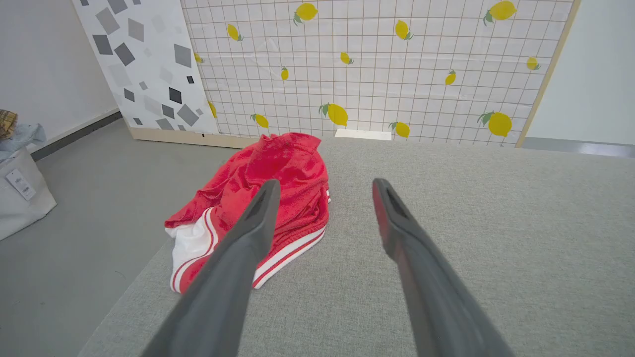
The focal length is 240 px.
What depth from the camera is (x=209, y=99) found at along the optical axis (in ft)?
3.59

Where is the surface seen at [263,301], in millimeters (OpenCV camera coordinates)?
(-49, 126, 228)

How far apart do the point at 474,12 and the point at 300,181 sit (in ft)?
2.71

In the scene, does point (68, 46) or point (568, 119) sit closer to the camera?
point (568, 119)

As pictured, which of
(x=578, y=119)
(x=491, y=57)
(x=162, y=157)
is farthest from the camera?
(x=162, y=157)

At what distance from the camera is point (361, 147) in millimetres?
460

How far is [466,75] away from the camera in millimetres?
806

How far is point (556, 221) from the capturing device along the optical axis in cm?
27.3

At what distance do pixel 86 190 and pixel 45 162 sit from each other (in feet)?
1.81

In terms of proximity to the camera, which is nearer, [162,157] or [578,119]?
[578,119]

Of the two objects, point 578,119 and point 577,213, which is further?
point 578,119

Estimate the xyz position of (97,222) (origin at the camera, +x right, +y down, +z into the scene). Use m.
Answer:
(-0.807, 0.199, 0.873)

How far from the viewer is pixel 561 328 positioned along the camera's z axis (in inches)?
7.31

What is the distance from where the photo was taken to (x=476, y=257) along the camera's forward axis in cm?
24.5

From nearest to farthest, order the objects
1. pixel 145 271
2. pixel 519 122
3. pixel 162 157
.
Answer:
1. pixel 145 271
2. pixel 519 122
3. pixel 162 157

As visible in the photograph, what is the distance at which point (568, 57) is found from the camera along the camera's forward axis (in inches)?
32.56

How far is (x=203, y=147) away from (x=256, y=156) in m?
1.15

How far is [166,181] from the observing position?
1049mm

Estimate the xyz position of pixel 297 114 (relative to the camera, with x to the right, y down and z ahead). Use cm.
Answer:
(-7.6, -23.6, 103.7)

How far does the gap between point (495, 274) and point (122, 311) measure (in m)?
0.38

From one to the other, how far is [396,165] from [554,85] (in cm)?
98.2

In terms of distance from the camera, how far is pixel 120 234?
817 mm

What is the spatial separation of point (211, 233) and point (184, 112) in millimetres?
1091
